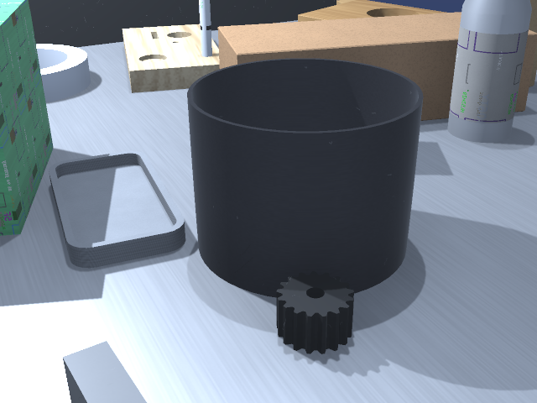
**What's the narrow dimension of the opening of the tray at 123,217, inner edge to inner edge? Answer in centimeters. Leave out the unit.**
5.3

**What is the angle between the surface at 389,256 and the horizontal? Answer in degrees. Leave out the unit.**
89

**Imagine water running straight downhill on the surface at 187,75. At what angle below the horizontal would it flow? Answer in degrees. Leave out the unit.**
90

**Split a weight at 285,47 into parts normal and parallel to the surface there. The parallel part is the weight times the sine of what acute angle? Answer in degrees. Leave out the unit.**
2

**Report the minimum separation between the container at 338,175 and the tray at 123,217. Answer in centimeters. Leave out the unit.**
0.7

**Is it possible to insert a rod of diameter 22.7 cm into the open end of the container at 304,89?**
No

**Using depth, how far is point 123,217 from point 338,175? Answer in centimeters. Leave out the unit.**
14.6

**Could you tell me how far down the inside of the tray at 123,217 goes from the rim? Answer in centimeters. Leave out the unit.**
0.8

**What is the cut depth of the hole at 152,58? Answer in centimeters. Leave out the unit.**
0.4

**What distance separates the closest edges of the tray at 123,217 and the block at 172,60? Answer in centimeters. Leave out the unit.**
15.9

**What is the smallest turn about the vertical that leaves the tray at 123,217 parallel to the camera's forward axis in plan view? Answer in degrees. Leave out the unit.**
21

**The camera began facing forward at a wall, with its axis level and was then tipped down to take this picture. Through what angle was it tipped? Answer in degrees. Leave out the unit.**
27

